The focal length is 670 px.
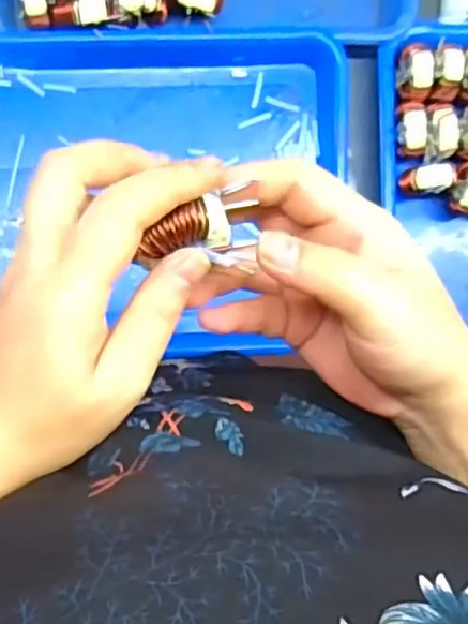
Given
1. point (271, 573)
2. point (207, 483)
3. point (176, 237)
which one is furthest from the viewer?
point (176, 237)

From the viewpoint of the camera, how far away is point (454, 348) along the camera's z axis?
0.291 meters

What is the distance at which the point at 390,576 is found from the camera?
192 mm

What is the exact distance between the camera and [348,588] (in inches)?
7.40

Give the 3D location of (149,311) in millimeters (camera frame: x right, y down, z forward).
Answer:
(-34, 1, 255)

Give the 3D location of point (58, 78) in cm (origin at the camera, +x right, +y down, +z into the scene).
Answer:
(-14.0, -17.9, 53.2)

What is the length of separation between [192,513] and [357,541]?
52 millimetres

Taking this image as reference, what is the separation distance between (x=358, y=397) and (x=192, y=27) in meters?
0.344

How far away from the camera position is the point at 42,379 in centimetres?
23.6

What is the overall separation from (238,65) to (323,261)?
0.342 metres

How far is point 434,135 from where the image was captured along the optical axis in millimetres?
555

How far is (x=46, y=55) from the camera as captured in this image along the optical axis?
0.527 m

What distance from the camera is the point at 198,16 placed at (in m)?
0.533

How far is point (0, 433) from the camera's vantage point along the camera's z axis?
0.793ft

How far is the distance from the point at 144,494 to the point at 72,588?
50mm

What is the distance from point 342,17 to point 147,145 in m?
0.187

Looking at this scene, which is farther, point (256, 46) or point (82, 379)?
point (256, 46)

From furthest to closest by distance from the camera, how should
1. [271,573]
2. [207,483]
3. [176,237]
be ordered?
[176,237] → [207,483] → [271,573]

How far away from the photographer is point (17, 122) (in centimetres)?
52.7

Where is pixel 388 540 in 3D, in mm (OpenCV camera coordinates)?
(47, 72, 206)

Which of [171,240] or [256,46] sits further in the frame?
[256,46]

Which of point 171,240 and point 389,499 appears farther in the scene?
point 171,240

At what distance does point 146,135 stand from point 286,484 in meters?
0.392
